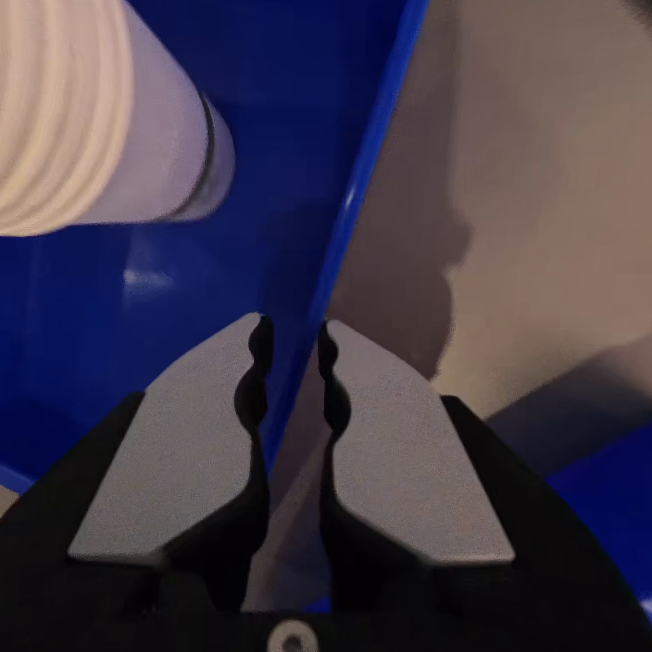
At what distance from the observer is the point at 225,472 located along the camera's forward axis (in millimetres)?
72

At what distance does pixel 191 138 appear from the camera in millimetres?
158

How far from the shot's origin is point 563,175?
0.649 ft

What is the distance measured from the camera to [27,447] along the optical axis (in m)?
0.229

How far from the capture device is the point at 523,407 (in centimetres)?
21.6

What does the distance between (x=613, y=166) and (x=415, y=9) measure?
0.129m

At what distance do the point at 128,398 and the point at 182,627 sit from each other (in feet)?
0.174

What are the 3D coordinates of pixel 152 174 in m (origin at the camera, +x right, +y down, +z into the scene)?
(-0.059, -0.050, 0.141)

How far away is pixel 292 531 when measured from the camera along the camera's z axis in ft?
0.822

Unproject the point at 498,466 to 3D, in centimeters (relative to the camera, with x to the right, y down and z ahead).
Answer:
(3.1, 2.6, 7.8)

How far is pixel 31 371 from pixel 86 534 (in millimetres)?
248

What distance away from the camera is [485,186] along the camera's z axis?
204mm

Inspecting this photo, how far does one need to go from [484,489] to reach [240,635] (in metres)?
0.047

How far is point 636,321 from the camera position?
7.96 inches

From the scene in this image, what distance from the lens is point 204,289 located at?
235mm

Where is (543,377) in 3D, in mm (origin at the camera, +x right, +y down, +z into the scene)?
(105, 27, 213)
